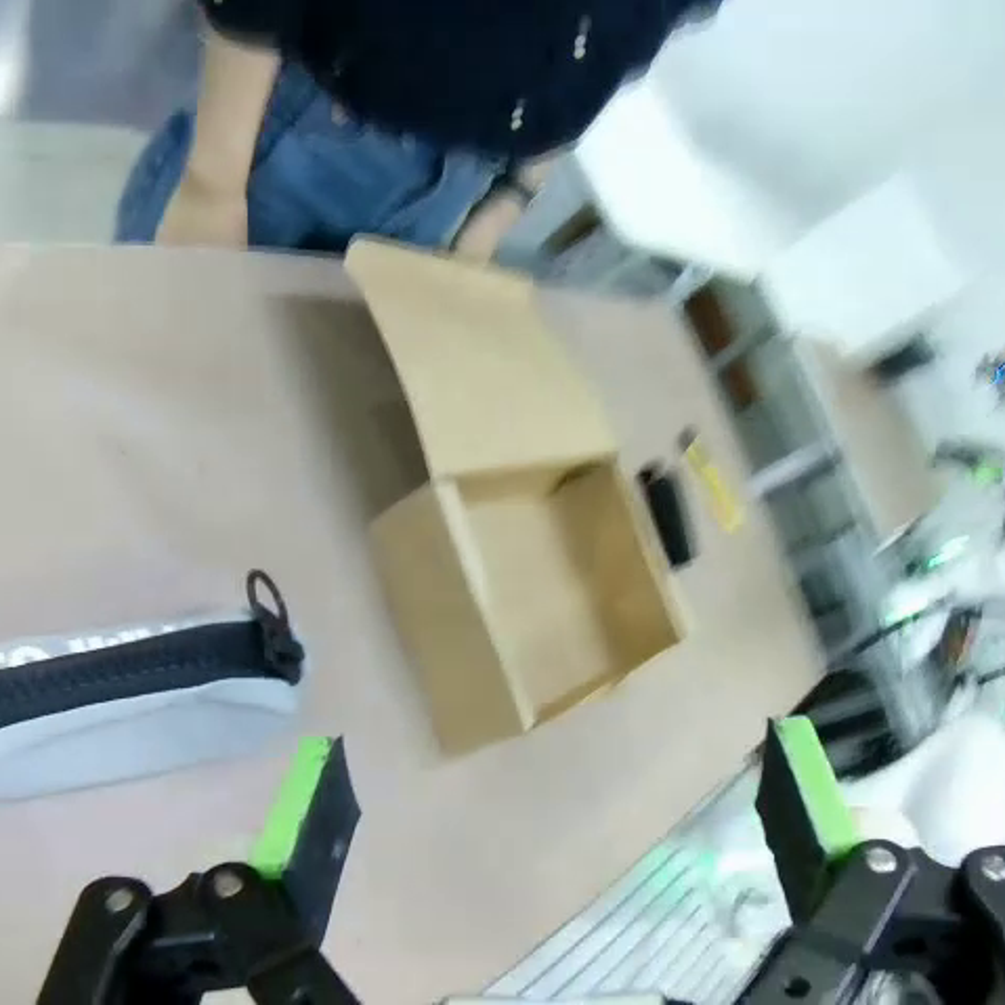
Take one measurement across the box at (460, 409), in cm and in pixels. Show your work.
Physical size ≈ 40.6 cm
Edge pixels: (399, 248), (573, 705)
Size in the image = sqrt((573 - 399)^2 + (705 - 248)^2) = 489 px
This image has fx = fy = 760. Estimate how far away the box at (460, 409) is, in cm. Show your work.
Depth = focal length * physical size / size in the image = 760 * 40.6 / 489 = 63.1 cm
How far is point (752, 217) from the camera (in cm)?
199.5
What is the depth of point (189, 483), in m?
0.477
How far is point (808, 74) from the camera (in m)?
2.105
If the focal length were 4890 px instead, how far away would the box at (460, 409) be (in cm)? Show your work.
Depth = focal length * physical size / size in the image = 4890 * 40.6 / 489 = 406.0 cm
